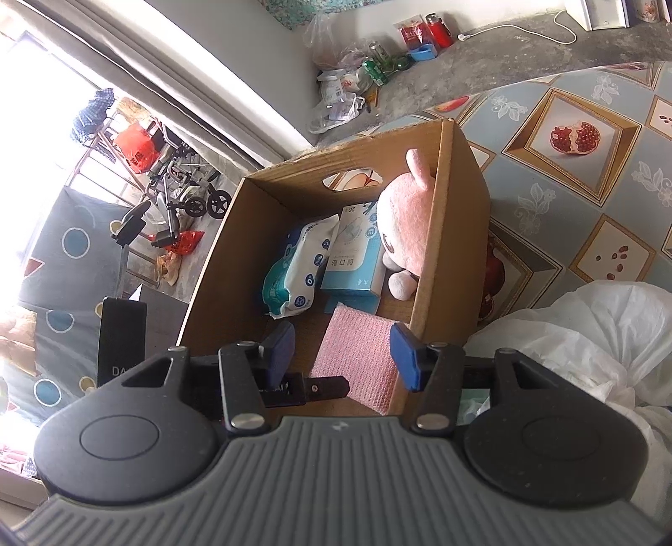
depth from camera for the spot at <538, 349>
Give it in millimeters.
147
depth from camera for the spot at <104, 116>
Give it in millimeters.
1544
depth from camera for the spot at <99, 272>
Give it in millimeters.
1856
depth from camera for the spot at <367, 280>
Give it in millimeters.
307
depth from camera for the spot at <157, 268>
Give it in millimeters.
2112
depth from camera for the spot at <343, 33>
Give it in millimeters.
1453
